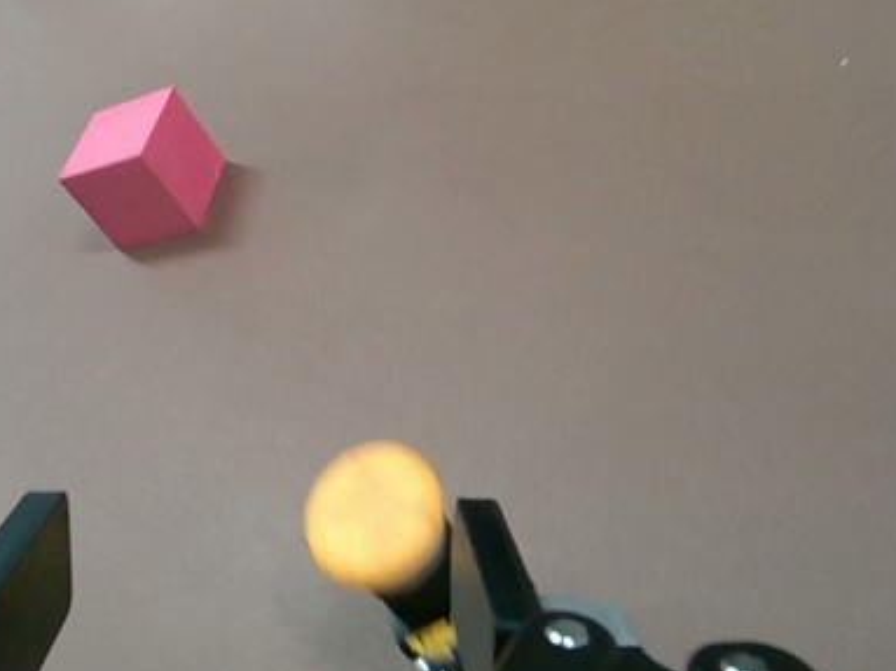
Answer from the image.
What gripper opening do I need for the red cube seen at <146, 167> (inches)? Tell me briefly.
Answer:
To fit around the red cube seen at <146, 167>, the fingers should spread 3.1 in.
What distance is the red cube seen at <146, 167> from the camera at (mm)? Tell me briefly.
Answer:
From the lens, the red cube seen at <146, 167> is about 472 mm away.
